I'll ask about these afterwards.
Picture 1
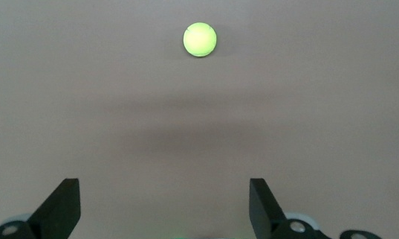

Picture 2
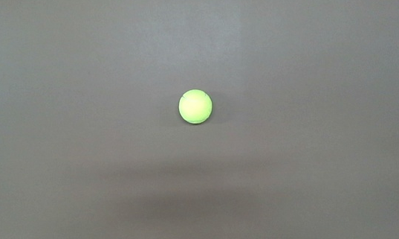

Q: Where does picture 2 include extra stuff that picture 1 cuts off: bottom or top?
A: top
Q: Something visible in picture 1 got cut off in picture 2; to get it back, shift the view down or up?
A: down
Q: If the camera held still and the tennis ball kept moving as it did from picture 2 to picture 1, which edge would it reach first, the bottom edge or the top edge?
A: the top edge
